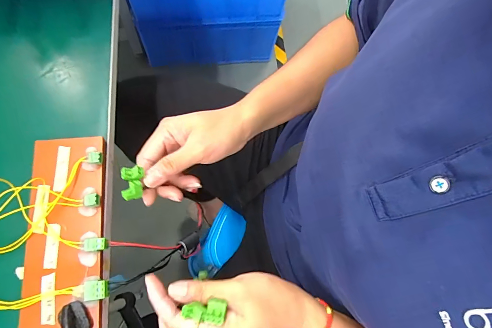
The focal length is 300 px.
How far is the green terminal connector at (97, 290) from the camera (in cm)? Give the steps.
Edge pixels: (82, 290), (108, 290)
Real size ≈ 2.4 cm
Size in pixels = 108 - 82 = 26 px
Distance = focal length * real size / size in pixels = 300 * 2.4 / 26 = 27.7 cm
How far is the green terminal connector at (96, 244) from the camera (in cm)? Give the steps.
Edge pixels: (82, 245), (108, 243)
Real size ≈ 2.5 cm
Size in pixels = sqrt((108 - 82)^2 + (245 - 243)^2) = 26 px
Distance = focal length * real size / size in pixels = 300 * 2.5 / 26 = 28.8 cm
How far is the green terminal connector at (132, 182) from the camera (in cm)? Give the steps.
Edge pixels: (134, 165), (136, 199)
Real size ≈ 3.4 cm
Size in pixels = sqrt((136 - 134)^2 + (199 - 165)^2) = 34 px
Distance = focal length * real size / size in pixels = 300 * 3.4 / 34 = 30.0 cm
